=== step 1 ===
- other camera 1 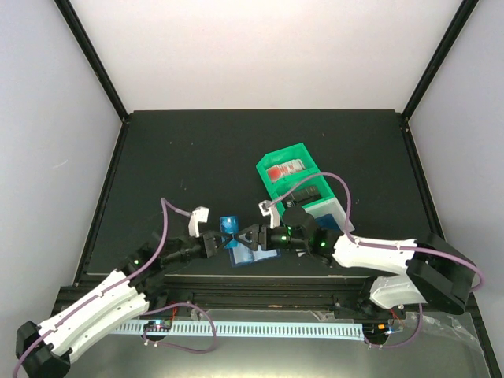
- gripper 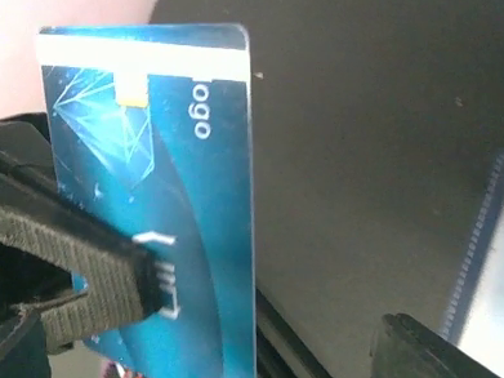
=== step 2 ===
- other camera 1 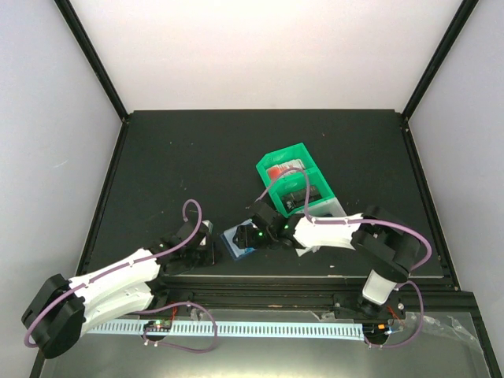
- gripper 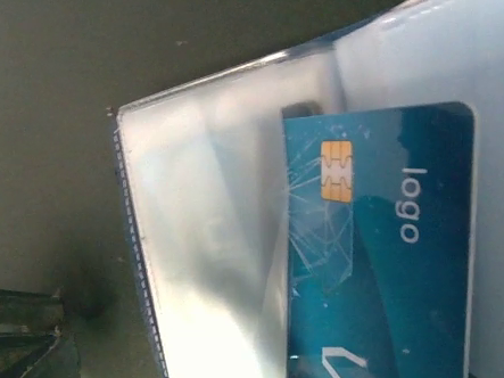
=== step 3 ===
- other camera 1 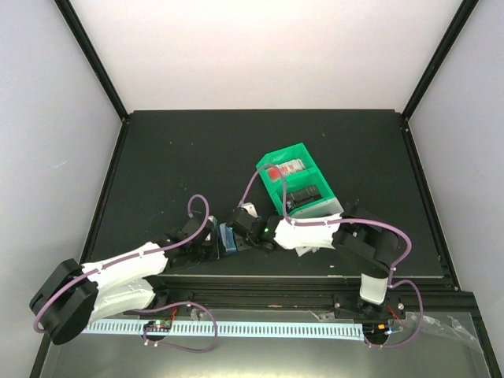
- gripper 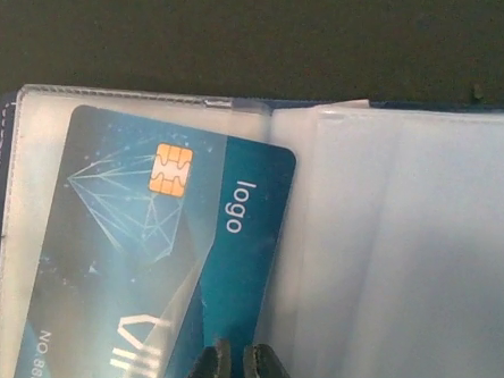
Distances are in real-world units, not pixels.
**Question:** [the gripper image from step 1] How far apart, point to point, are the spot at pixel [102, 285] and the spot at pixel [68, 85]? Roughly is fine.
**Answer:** 0.04 m

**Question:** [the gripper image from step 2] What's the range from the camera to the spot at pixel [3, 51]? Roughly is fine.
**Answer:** 0.17 m

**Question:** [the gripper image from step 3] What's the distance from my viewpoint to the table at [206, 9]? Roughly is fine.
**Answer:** 0.11 m

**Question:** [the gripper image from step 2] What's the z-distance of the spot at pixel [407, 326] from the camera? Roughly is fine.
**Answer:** 0.07 m

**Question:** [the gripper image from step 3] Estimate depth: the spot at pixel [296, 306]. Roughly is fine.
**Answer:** 0.09 m

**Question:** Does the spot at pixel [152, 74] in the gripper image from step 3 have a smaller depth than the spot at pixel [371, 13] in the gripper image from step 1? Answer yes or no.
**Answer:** Yes

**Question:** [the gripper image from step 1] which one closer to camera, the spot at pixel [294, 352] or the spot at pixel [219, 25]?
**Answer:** The spot at pixel [219, 25]

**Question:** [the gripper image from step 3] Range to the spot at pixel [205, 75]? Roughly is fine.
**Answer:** 0.11 m

